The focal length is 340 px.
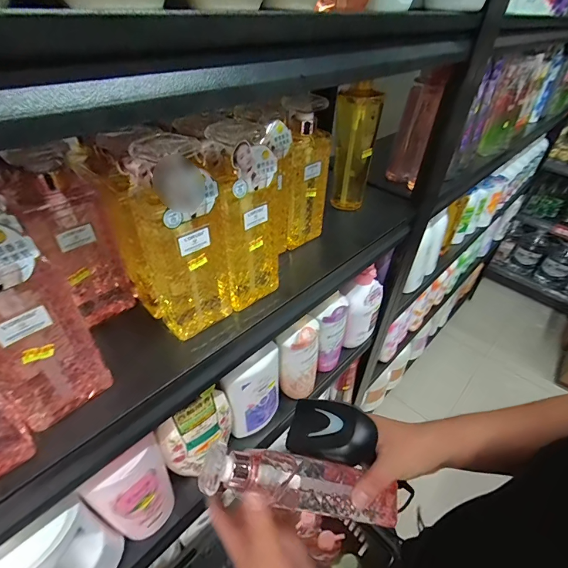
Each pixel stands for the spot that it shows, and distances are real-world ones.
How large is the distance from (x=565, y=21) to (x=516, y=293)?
1.911m

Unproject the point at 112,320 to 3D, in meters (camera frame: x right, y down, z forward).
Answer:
(-0.223, 0.048, 0.447)

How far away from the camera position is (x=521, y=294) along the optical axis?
235.5cm

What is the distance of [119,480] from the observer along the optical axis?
428 millimetres

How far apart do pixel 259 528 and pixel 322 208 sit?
436 millimetres

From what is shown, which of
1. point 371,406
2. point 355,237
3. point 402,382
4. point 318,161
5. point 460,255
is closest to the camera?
point 318,161

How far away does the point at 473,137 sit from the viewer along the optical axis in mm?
792

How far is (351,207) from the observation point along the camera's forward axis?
0.680 m

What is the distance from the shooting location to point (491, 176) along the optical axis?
1.187m

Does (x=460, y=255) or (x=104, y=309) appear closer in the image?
(x=104, y=309)

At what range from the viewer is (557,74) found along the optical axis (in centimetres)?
109.2

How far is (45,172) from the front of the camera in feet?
1.025

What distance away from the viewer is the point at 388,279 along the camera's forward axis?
34.38 inches

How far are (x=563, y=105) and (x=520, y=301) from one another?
1.402 metres

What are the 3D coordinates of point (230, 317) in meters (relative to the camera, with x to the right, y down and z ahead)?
(-0.069, 0.043, 0.441)

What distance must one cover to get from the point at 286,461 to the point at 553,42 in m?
1.213

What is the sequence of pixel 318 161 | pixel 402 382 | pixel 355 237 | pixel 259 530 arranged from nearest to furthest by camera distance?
pixel 259 530
pixel 318 161
pixel 355 237
pixel 402 382

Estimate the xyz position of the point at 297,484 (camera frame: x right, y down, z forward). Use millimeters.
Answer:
(15, 223, 380)

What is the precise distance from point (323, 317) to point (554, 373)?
1.876 m

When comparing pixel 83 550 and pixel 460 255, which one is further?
pixel 460 255

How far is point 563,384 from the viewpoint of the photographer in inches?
72.38

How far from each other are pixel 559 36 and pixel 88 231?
3.965ft
